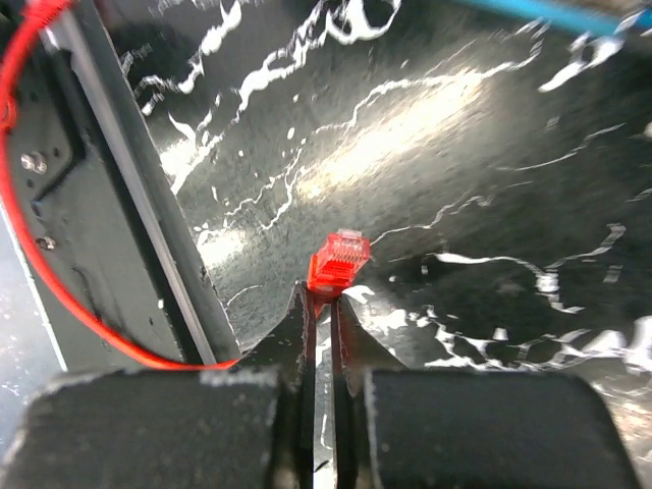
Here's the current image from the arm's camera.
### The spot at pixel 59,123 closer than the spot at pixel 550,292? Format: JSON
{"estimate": false}

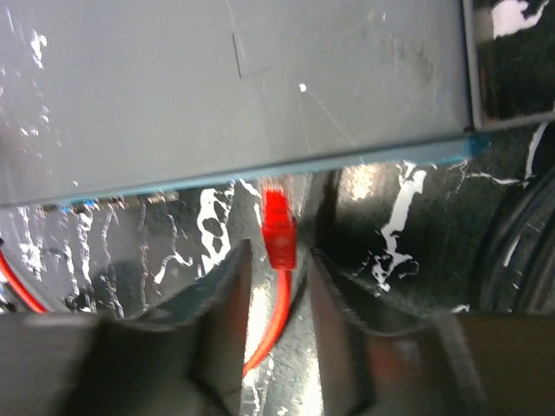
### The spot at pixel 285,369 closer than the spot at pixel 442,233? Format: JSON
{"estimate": false}

